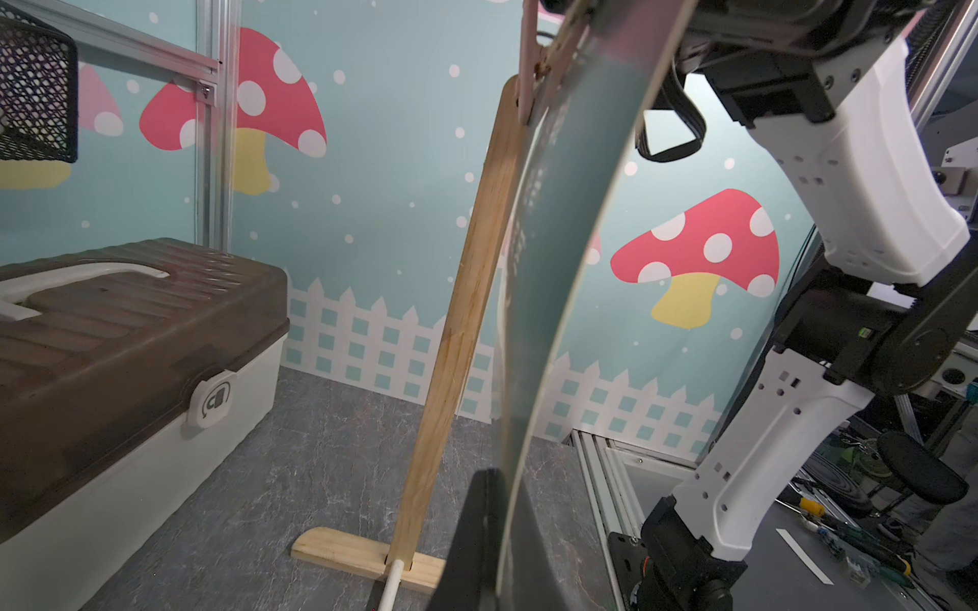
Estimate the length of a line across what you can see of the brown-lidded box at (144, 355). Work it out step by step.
Actual size ≈ 30.2 cm
Endpoints: (144, 241), (144, 542)
Size in pixels = 542 − 241 = 301 px
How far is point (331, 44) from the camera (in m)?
0.514
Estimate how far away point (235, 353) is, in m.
0.384
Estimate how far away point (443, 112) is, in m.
0.536
